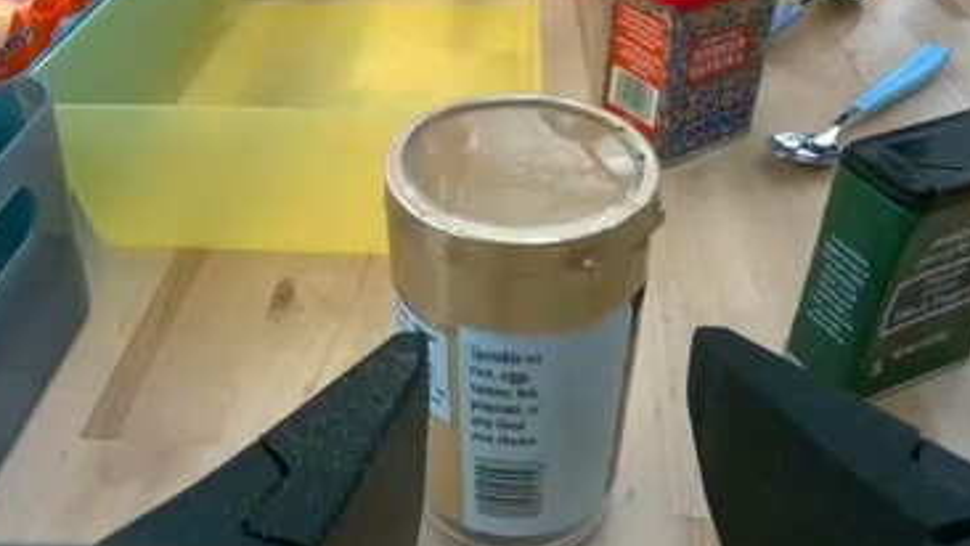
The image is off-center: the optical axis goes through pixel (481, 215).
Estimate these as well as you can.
Work out the vector from the gripper's fingertips to the tan-lidded jar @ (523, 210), giving x, y, z in centimetres along the camera axes x right, y down, z forward.
(-0.2, -2.0, 6.3)

